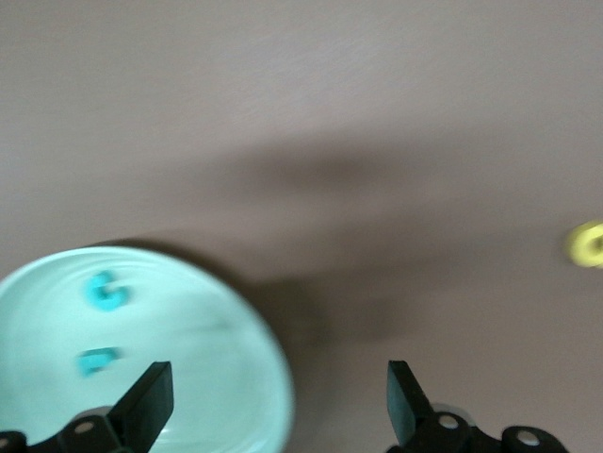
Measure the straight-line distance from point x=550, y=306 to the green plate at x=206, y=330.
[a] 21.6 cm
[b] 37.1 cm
[a]

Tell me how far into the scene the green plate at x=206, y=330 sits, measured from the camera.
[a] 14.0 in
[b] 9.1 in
[b]

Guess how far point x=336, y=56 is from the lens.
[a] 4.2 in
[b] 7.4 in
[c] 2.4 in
[b]

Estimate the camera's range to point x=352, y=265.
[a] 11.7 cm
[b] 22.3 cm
[b]

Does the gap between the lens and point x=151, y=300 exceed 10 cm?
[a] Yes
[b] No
[a]

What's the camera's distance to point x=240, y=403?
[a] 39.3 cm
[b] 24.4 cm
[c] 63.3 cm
[b]

